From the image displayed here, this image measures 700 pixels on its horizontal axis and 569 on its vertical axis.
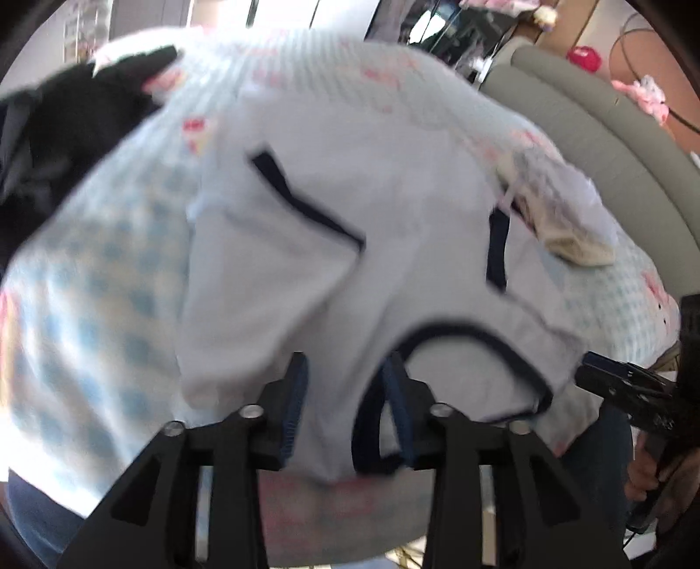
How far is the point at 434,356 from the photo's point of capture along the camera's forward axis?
16.6 cm

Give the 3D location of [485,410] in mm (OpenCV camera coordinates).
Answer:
(98, 84, 154)

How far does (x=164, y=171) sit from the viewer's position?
180mm

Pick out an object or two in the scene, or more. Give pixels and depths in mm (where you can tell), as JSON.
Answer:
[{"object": "black garment", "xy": [75, 131]}, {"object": "blue-checked cloth", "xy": [101, 285]}, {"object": "pale patterned cloth", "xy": [555, 188], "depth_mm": 269}]

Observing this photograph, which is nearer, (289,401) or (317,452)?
(289,401)

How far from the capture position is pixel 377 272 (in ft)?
0.61

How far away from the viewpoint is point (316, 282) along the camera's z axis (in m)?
0.16

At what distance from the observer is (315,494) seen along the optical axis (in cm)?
10.7

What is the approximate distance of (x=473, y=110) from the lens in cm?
60.0

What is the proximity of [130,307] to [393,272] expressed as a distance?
0.17 meters

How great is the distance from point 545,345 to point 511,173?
277mm

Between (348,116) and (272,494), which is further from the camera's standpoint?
(348,116)

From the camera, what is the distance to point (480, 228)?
25.4 centimetres

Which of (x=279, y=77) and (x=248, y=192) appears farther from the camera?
(x=279, y=77)

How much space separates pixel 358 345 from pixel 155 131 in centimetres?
31.7

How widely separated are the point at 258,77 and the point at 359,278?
0.48 meters

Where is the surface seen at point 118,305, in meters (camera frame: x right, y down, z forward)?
(-0.123, 0.009, 0.109)

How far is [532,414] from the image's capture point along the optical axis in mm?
161
